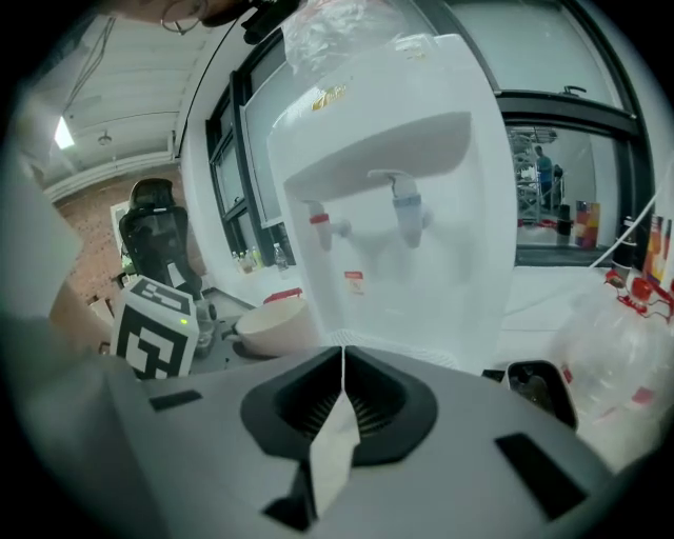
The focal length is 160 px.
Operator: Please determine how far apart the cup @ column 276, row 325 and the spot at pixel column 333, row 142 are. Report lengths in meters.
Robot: 0.199 meters
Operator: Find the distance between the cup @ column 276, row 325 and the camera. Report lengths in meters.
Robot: 0.141 meters
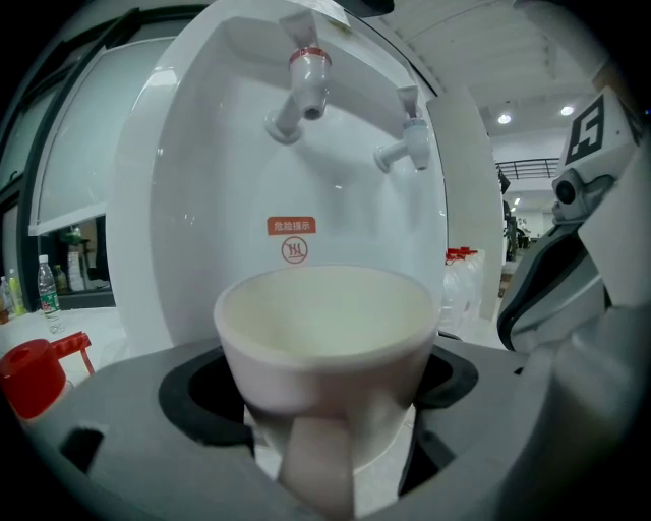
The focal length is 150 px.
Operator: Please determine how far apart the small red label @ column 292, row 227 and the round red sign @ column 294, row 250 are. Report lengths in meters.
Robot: 0.020 meters
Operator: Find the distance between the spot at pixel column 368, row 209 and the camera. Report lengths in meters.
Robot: 0.137 meters
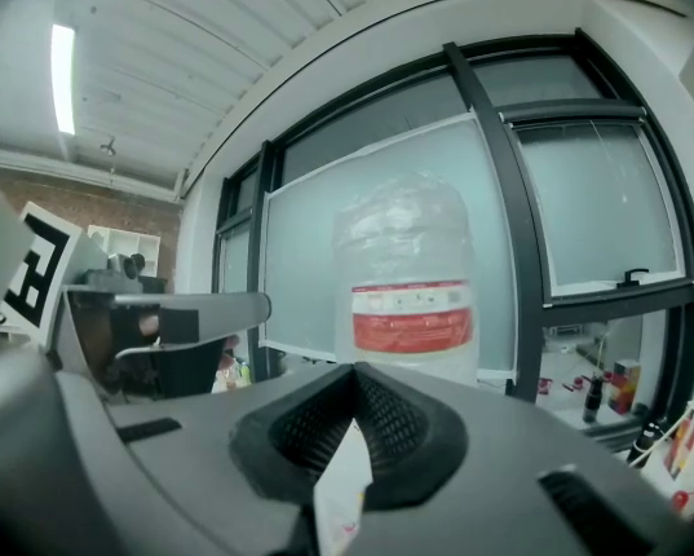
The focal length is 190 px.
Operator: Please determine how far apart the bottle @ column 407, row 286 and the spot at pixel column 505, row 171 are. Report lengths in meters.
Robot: 0.723 meters
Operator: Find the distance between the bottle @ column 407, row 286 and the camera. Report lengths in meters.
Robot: 0.255 meters
